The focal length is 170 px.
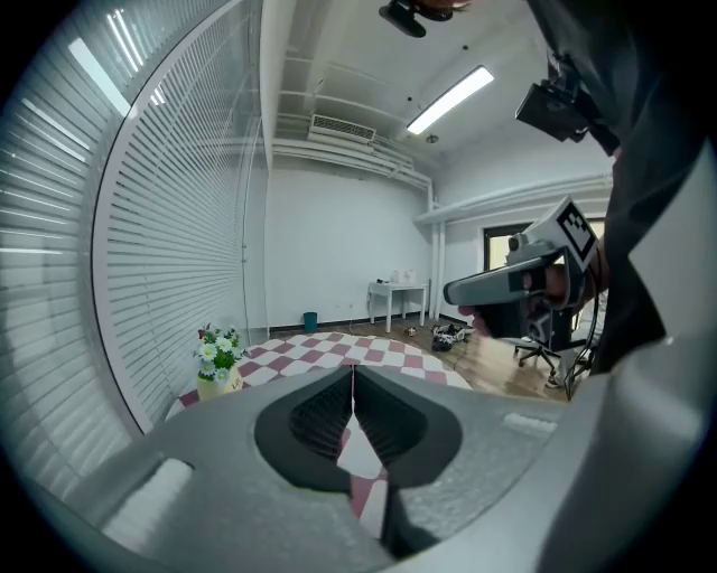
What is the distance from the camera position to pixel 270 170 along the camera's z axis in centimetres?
204.6

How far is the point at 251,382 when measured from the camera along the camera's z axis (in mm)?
402

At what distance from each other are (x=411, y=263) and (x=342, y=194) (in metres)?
1.946

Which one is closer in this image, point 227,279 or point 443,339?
point 227,279

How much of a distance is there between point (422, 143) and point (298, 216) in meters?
2.618

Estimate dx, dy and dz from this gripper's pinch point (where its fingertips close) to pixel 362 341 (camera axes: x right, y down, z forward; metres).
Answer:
(0.027, 0.197, 0.588)

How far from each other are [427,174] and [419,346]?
3374 mm

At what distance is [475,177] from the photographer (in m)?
2.264

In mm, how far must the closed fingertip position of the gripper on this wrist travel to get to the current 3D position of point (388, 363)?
488

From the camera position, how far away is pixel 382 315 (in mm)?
3171

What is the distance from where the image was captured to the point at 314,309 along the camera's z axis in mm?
2657

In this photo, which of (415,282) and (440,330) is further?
(415,282)

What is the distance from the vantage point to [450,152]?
2.533m

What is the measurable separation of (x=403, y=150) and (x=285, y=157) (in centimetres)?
202.3

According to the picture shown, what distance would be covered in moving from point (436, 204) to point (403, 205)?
67.1 centimetres

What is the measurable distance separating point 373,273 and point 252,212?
7.239 ft

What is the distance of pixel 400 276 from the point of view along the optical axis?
2.852 metres

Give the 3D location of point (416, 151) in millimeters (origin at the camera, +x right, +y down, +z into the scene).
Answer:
(1118, -2394, 2487)

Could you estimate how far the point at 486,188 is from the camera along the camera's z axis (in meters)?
2.132

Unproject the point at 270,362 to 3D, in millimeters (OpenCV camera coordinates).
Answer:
(-289, 272, 518)

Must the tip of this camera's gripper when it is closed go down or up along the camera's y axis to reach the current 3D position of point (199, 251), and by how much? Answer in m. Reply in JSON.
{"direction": "up", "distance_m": 0.182}

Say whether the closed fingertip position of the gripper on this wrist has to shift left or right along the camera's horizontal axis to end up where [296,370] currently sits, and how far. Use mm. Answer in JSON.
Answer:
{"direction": "left", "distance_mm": 191}

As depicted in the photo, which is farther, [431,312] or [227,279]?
[431,312]

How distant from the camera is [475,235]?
255.7cm

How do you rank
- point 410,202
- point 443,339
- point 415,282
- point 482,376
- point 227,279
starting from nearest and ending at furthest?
point 227,279 < point 482,376 < point 443,339 < point 415,282 < point 410,202

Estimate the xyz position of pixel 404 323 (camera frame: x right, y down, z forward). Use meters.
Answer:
(0.933, 0.745, 2.985)

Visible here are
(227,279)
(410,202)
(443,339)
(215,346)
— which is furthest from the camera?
(410,202)
